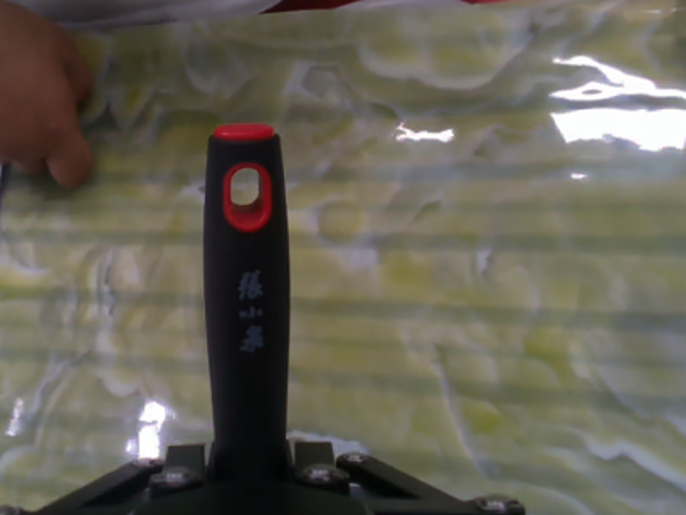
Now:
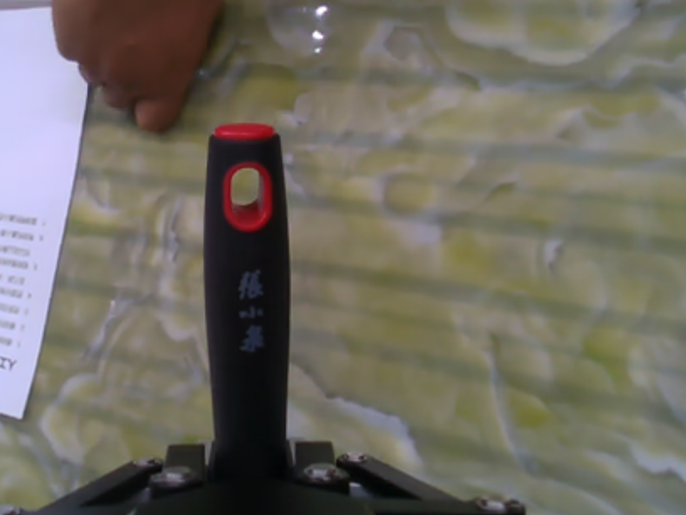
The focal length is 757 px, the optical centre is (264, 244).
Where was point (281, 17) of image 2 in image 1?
[199, 65]
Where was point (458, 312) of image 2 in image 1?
[403, 329]
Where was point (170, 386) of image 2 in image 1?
[116, 445]
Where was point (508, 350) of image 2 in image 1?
[455, 360]
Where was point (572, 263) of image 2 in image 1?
[504, 270]
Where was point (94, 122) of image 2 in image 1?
[11, 182]
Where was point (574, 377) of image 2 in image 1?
[521, 378]
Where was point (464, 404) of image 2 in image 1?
[421, 419]
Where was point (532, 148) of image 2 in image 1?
[452, 167]
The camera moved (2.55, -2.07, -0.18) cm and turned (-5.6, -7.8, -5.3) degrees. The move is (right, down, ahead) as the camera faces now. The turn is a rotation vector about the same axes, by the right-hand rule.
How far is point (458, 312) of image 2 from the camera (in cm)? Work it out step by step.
In image 1: (403, 329)
Lens distortion: small
Without the rotation = (403, 329) rotated by (5.6, 7.8, 5.3) degrees = (506, 274)
Disparity in x = 506 - 458 = 48 px
Pixels from centre = 506 - 264 = 242 px
Depth = (focal length * move right - pixels from centre * move ahead) / disparity = (757 * 2.55 - 242 * (-0.18)) / 48 = (1930.35 - (-43.56)) / 48 = 1973.91 / 48 = 41.1 cm
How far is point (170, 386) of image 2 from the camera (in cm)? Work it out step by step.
In image 1: (116, 445)
Lens distortion: small
Without the rotation = (116, 445) rotated by (5.6, 7.8, 5.3) degrees = (209, 355)
Disparity in x = 209 - 170 = 39 px
Pixels from centre = 209 - 264 = -55 px
Depth = (focal length * move right - pixels from centre * move ahead) / disparity = (757 * 2.55 - (-55) * (-0.18)) / 39 = (1930.35 - 9.9) / 39 = 1920.45 / 39 = 49.2 cm
